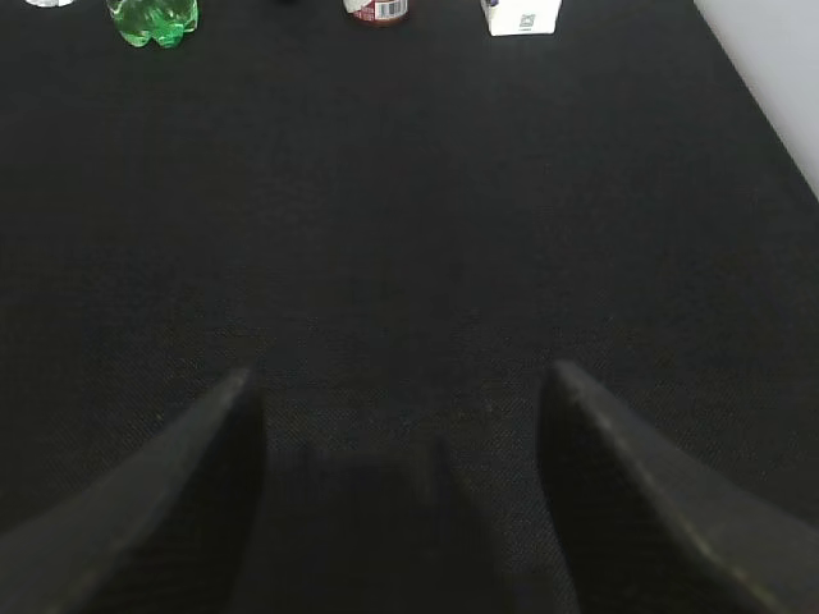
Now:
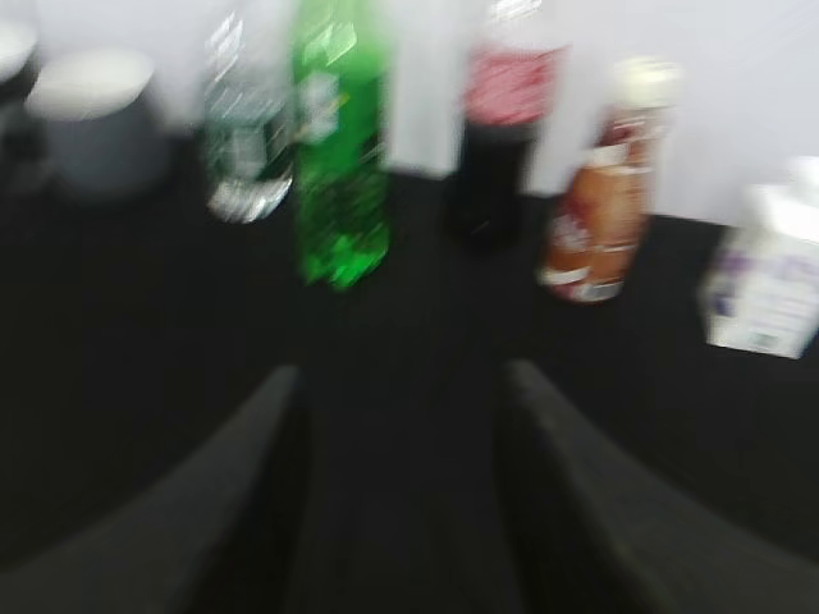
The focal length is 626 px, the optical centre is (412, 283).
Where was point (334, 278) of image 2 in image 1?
[160, 46]
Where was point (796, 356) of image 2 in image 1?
[551, 29]
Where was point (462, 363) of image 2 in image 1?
[287, 86]
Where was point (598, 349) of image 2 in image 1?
[397, 56]
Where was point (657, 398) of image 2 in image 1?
[445, 78]
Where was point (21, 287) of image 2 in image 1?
out of view
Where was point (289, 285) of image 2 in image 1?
[120, 60]
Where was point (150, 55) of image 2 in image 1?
out of view
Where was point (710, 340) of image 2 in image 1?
[486, 33]
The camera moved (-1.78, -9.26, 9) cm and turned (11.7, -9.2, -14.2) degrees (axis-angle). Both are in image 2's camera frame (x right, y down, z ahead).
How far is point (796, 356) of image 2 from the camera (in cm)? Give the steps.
In image 1: (551, 29)
Lens distortion: small
Corrected for the turn = (551, 29) rotated by (-11.7, 9.2, 14.2) degrees = (694, 211)
Shift in y = 211 - 356 = -145 px
Pixels from centre = 211 - 283 = -72 px
Depth = (focal length × move down - pixels from centre × move ahead) / shift = (626 × (-9.26) - (-72) × 9) / (-145) = (-5796.76 - (-648)) / (-145) = -5148.76 / (-145) = 35.5 cm
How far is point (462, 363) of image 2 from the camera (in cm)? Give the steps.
In image 1: (287, 86)
Lens distortion: small
Corrected for the turn = (287, 86) rotated by (-11.7, 9.2, 14.2) degrees = (425, 210)
Shift in y = 210 - 363 = -153 px
Pixels from centre = 210 - 283 = -73 px
Depth = (focal length × move down - pixels from centre × move ahead) / shift = (626 × (-9.26) - (-73) × 9) / (-153) = (-5796.76 - (-657)) / (-153) = -5139.76 / (-153) = 33.6 cm
